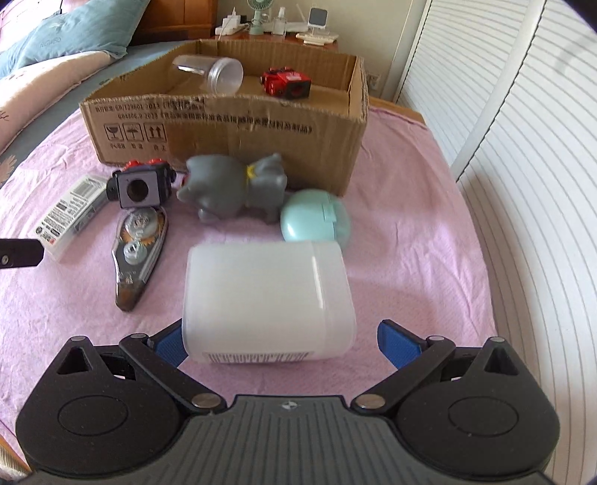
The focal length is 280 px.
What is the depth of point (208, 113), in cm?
17.9
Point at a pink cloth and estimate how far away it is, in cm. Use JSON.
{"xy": [410, 238], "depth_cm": 21.9}
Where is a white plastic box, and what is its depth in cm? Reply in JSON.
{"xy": [267, 302], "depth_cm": 12.9}
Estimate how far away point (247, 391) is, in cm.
14.2
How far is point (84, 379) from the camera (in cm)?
5.2
